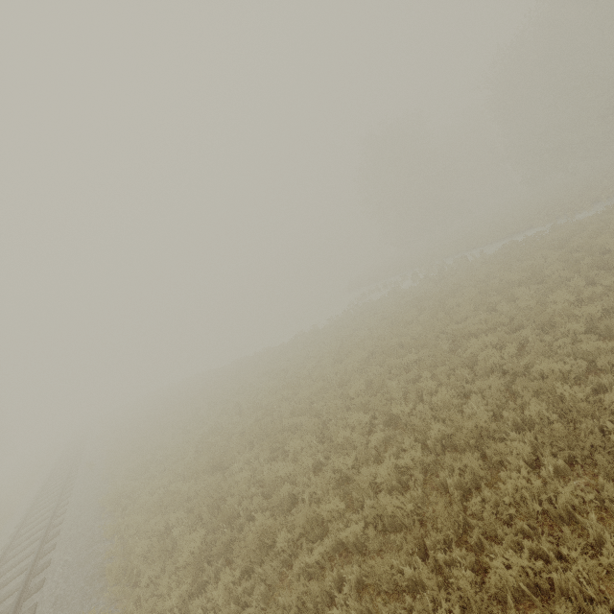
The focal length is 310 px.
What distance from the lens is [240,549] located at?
21.2ft

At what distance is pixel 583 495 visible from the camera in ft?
14.1

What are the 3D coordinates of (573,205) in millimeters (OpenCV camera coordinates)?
(18794, -7145, 21672)

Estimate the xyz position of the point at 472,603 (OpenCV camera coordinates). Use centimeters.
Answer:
(200, 359, 372)

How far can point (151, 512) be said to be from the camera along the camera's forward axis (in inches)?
421

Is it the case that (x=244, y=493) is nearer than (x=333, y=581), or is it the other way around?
(x=333, y=581)

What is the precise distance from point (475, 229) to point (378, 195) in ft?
46.9

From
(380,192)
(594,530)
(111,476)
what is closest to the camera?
(594,530)

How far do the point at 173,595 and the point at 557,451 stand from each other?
7.58 m

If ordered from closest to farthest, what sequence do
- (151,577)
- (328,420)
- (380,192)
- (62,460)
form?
(151,577) → (328,420) → (62,460) → (380,192)

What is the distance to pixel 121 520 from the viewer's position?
10.5 m

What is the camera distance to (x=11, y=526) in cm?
1645

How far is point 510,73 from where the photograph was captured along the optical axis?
33.5m

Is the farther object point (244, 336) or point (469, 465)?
point (244, 336)

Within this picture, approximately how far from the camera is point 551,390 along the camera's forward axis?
19.8ft

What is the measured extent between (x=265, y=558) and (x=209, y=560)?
201 centimetres

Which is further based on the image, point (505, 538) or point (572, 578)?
point (505, 538)

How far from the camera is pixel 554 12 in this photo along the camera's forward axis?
2741 cm

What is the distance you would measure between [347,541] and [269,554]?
219cm
